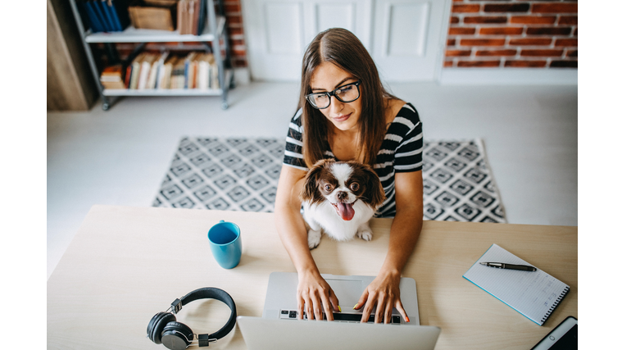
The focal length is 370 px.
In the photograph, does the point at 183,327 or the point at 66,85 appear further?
the point at 66,85

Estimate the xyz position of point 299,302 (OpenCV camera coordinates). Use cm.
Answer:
(-3, 31, 89)

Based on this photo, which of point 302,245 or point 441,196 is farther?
point 441,196

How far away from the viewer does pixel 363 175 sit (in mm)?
910

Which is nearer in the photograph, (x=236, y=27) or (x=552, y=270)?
(x=552, y=270)

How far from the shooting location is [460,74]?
10.5 ft

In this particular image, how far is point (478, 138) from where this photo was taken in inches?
104

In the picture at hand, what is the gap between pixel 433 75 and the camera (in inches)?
129

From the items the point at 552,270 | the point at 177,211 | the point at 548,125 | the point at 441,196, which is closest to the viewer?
the point at 552,270

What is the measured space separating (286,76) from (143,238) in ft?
8.43

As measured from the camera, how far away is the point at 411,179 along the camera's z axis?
110 cm

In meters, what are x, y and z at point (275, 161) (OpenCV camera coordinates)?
(-0.24, -0.10, 2.55)

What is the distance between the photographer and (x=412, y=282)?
941 millimetres

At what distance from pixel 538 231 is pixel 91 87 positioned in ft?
11.2

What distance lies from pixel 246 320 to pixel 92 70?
3.20 m

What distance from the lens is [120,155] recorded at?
8.71ft

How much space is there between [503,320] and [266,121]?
92.4 inches

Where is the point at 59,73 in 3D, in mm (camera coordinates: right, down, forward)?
(-1984, -801, 2918)

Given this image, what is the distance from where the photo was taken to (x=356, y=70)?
0.93 metres

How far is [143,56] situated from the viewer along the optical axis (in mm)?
3078

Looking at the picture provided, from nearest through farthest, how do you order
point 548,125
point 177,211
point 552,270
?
point 552,270, point 177,211, point 548,125

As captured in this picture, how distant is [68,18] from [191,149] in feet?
4.58

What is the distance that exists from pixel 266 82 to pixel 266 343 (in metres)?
2.98
